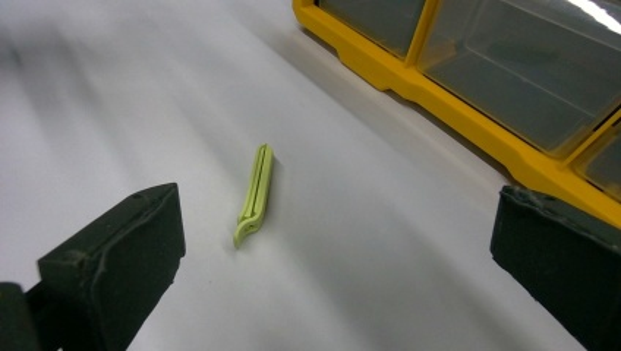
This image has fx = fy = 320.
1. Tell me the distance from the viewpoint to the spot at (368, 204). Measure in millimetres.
189 mm
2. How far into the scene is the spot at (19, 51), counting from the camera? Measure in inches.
10.2 in
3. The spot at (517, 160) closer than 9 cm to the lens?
no
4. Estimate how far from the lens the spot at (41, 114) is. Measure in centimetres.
21.5 cm
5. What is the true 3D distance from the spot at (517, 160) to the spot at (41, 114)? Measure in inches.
12.3 in
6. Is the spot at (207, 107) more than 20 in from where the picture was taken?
no
